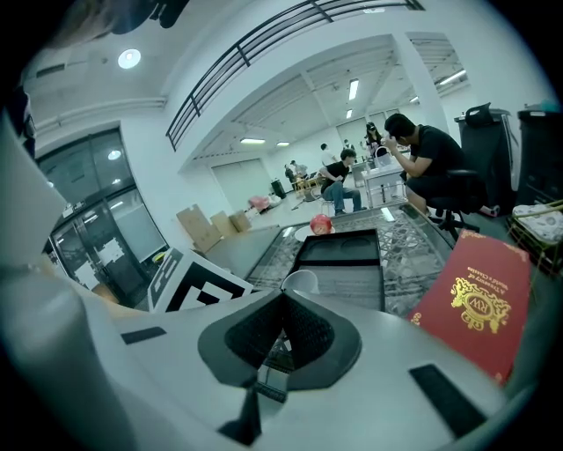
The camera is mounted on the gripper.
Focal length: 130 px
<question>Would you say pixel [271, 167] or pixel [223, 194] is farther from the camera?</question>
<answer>pixel [271, 167]</answer>
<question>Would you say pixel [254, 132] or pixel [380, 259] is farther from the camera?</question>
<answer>pixel [254, 132]</answer>
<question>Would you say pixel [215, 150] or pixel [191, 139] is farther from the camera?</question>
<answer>pixel [215, 150]</answer>
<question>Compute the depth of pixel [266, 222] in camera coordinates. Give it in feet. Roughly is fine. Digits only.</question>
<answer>13</answer>
